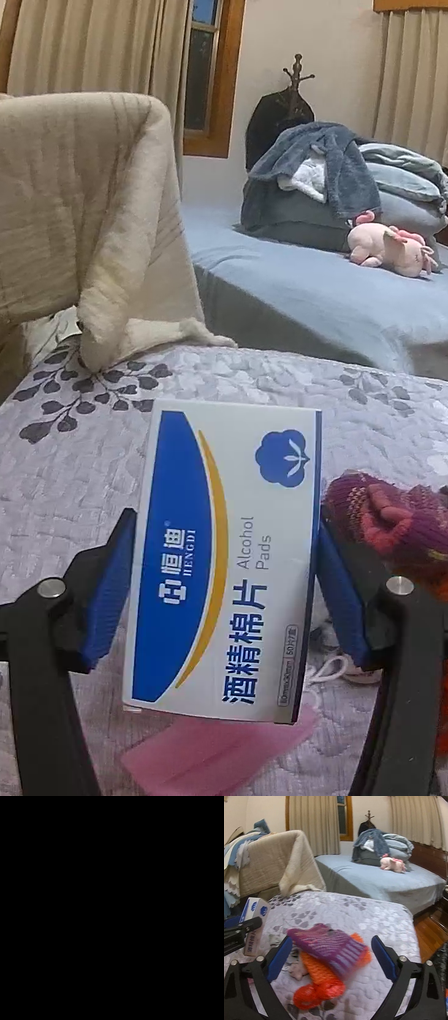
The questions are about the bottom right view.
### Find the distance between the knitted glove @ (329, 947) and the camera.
roughly 0.139 meters

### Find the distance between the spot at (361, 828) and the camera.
roughly 2.129 meters

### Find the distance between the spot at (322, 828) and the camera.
roughly 1.894 meters

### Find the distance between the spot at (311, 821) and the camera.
roughly 1.706 meters

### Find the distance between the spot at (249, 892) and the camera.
roughly 0.429 meters

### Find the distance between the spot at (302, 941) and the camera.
roughly 0.141 meters

